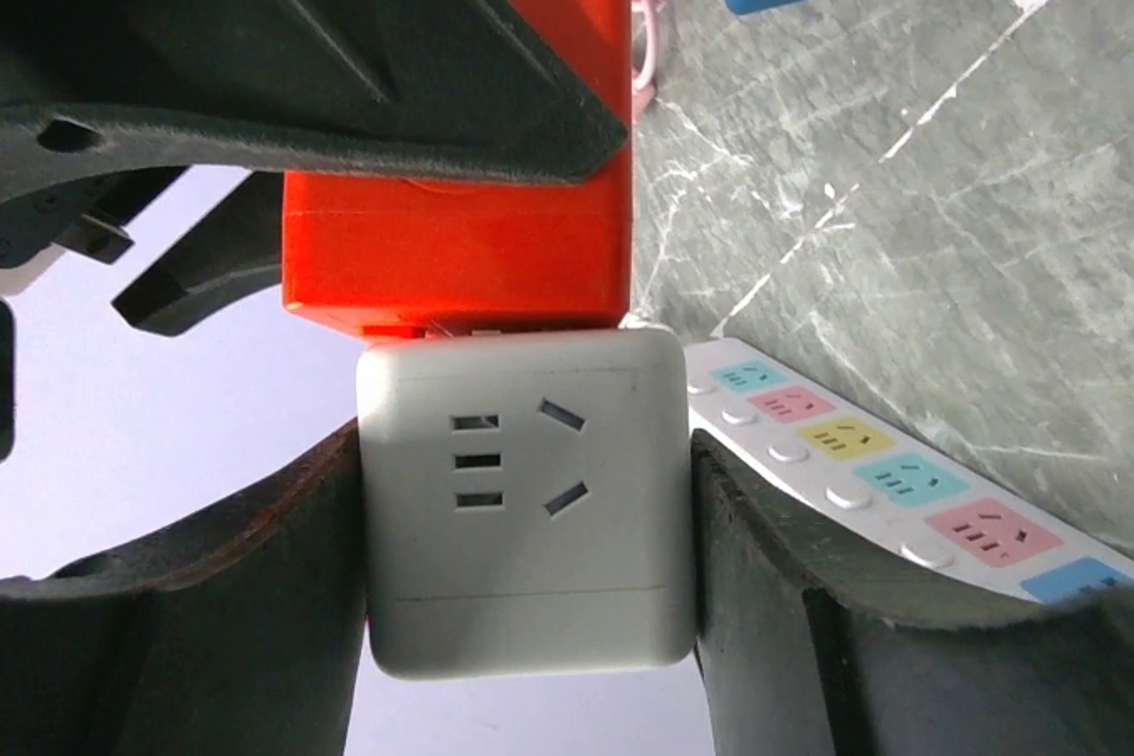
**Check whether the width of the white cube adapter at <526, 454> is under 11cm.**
Yes.

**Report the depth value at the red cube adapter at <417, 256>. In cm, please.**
I'd estimate 12.1cm.

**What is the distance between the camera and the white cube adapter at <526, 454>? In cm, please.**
The camera is 11.9cm from the white cube adapter at <526, 454>.

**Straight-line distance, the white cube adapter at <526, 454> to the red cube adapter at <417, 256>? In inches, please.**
Somewhere around 1.5in.

